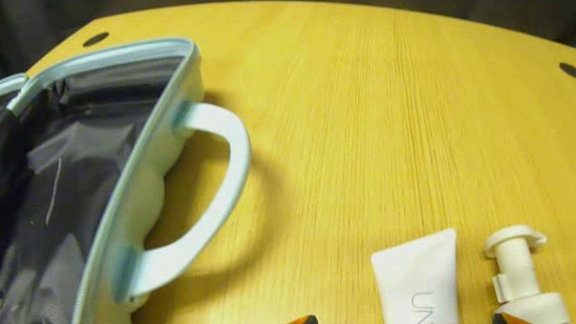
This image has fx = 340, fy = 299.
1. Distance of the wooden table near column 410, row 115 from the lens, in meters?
0.311 meters
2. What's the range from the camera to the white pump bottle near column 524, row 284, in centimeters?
14.5 centimeters
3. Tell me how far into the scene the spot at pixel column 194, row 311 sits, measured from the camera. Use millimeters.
191 millimeters
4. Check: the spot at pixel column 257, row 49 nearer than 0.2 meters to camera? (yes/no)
no
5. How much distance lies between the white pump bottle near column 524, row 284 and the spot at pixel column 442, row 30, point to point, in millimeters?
478 millimeters
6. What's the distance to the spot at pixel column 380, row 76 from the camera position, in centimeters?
36.7 centimeters
